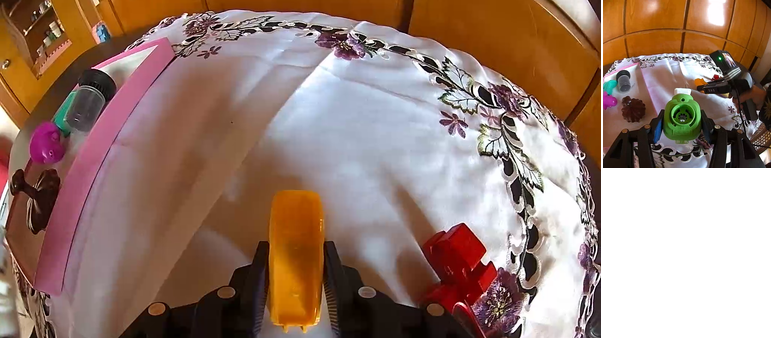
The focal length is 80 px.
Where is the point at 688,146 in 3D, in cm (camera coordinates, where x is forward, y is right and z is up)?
(13.1, 0.5, -13.3)

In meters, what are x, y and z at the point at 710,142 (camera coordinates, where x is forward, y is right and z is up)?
(0.058, 0.024, -0.055)

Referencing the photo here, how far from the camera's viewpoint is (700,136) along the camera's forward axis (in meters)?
0.152

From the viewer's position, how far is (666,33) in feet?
1.344

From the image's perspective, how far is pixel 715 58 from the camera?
16.8 centimetres

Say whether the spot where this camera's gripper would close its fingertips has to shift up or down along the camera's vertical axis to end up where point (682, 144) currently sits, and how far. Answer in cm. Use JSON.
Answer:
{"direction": "down", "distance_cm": 8.3}

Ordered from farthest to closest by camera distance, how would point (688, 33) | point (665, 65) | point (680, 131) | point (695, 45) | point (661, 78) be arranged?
1. point (695, 45)
2. point (688, 33)
3. point (665, 65)
4. point (661, 78)
5. point (680, 131)

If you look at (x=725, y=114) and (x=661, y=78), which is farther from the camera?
(x=661, y=78)

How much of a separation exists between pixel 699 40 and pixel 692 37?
0.055m

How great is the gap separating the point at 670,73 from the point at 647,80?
95mm

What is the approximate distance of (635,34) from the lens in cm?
33.7

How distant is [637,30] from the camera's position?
0.325 meters

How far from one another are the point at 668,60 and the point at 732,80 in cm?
33.4

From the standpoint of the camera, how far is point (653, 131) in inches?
2.46

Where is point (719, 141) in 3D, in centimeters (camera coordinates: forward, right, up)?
(5.0, 2.9, -4.7)

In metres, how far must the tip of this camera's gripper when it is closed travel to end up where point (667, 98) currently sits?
0.105

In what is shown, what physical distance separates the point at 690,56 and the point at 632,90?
0.366m

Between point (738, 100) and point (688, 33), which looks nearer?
point (738, 100)

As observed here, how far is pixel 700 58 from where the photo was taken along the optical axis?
0.473 metres

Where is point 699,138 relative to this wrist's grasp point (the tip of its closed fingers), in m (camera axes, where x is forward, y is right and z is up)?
(0.022, 0.038, -0.077)

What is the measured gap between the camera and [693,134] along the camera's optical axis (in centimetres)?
7.8

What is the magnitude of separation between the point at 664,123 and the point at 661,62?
334 millimetres

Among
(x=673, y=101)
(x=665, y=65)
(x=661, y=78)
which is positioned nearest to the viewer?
(x=673, y=101)

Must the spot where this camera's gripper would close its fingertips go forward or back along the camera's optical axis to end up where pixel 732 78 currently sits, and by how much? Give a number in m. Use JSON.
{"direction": "forward", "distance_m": 0.021}

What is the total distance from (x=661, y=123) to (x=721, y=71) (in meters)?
0.416

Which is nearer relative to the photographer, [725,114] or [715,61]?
[715,61]

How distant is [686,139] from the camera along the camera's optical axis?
0.077 metres
